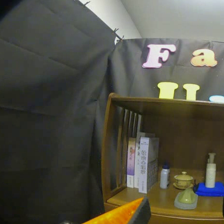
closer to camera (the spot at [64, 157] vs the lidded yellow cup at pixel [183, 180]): the lidded yellow cup at pixel [183, 180]
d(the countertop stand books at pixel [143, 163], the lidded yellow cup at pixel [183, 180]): 0.19 m
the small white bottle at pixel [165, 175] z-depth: 0.55 m
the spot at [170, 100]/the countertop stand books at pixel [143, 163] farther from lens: the countertop stand books at pixel [143, 163]
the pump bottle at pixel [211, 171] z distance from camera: 0.50 m
